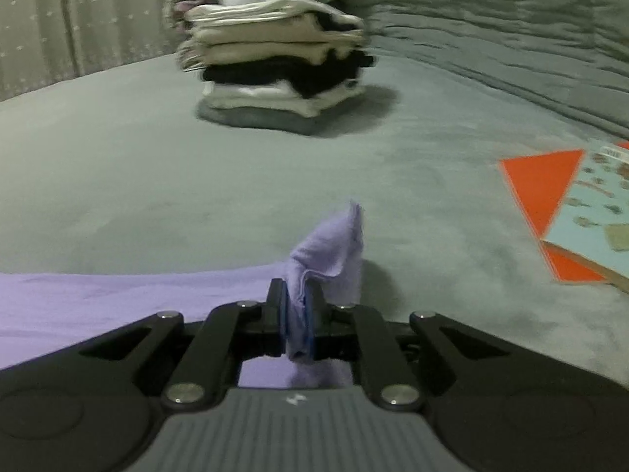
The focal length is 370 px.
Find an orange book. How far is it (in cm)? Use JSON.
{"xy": [539, 180], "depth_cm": 26.6}
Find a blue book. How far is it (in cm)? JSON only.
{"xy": [605, 222], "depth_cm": 19.6}
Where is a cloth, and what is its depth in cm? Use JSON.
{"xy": [310, 80], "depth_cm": 40.2}
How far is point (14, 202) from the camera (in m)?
0.340
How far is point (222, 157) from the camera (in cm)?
38.8
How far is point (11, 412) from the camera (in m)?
0.040
